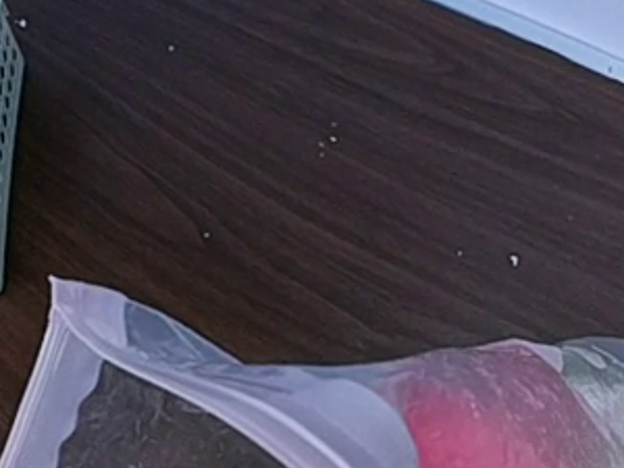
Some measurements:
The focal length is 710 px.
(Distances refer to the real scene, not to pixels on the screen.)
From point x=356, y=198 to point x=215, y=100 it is 12.1 cm.
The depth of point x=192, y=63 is 48.3 cm.
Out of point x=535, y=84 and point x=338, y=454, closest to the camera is point x=338, y=454.
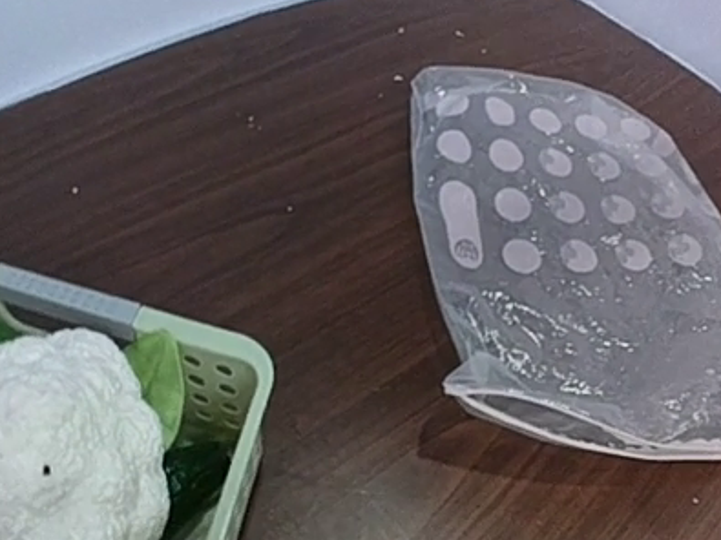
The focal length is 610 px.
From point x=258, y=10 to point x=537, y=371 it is 44.7 cm.
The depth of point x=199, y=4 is 54.3 cm.
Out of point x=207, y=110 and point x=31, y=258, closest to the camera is point x=31, y=258.
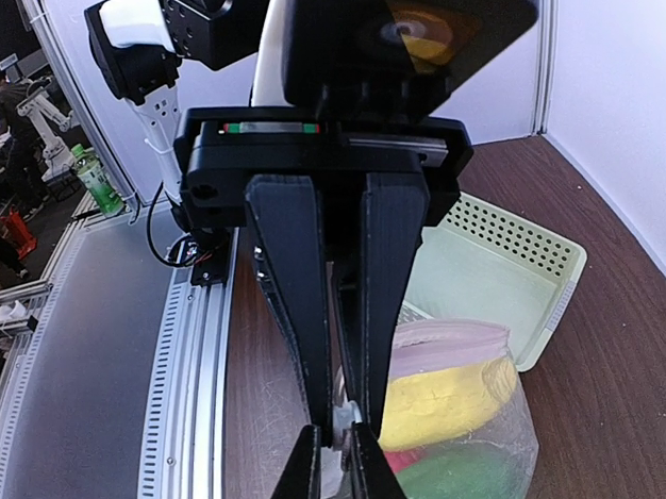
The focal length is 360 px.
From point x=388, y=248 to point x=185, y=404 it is 46.3 cm.
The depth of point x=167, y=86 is 38.5 cm.
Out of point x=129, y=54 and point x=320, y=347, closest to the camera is point x=320, y=347.
